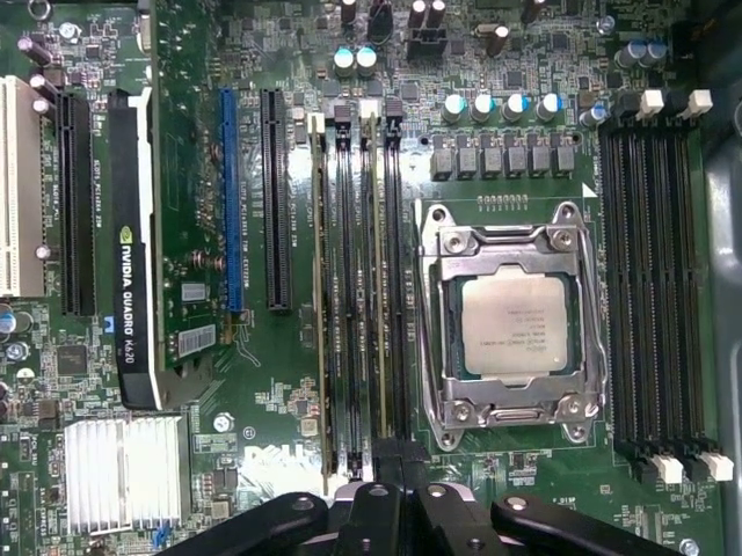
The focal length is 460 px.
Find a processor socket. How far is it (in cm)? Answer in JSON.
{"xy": [510, 324], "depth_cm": 18.7}
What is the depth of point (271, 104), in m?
0.187
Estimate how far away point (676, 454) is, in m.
0.184
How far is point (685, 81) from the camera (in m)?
0.201
